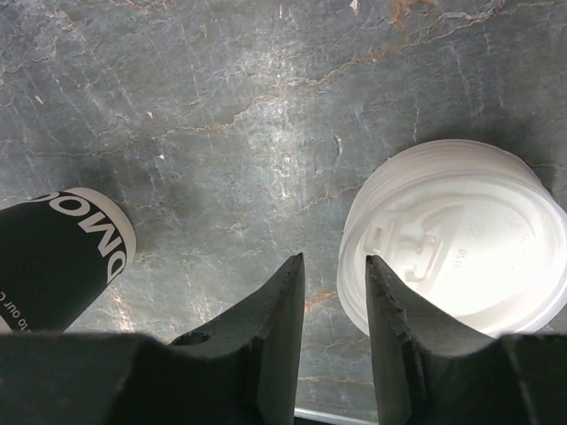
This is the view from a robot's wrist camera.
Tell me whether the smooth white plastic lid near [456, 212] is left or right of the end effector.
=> Right.
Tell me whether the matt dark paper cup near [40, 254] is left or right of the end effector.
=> Left.
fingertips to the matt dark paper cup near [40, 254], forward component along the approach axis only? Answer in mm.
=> 29 millimetres.
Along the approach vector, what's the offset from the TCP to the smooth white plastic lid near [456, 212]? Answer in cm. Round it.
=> 1 centimetre.
